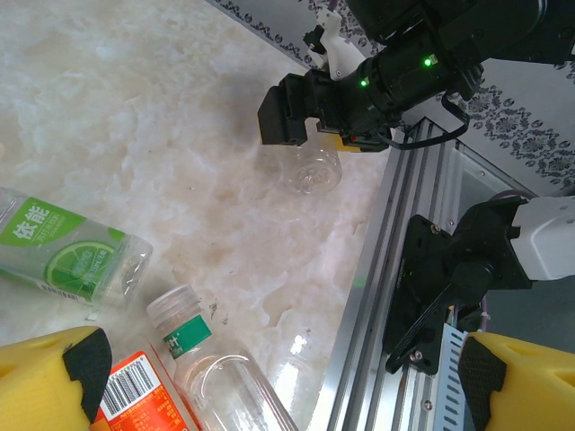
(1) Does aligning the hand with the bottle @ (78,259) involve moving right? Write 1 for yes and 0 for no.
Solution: 0
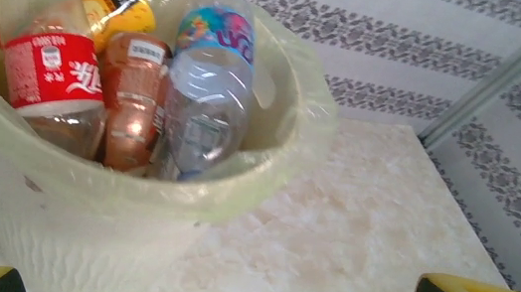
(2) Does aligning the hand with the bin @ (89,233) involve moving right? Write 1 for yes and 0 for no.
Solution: 0
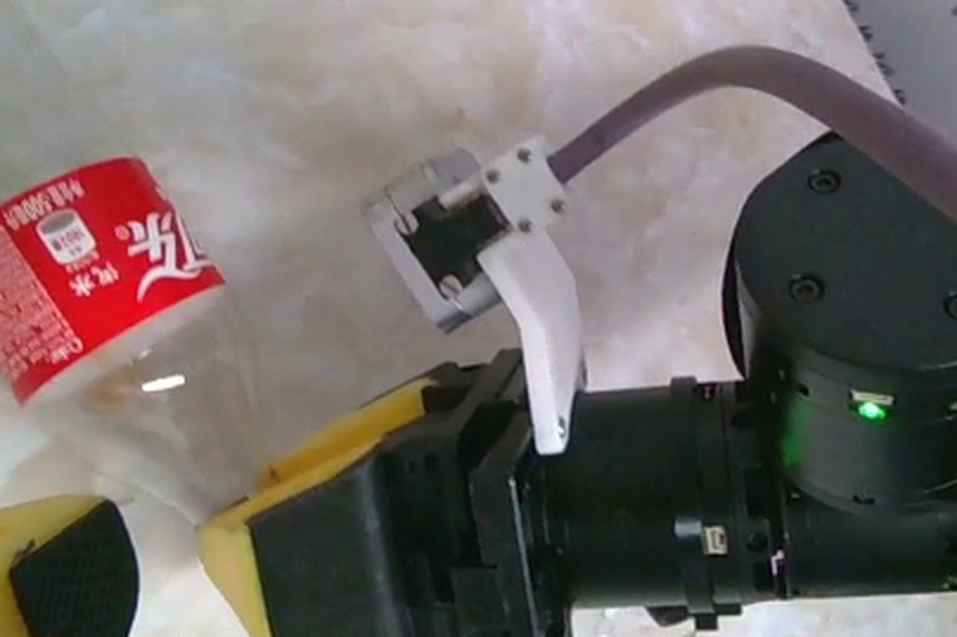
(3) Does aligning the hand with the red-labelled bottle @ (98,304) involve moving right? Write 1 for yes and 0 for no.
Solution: 0
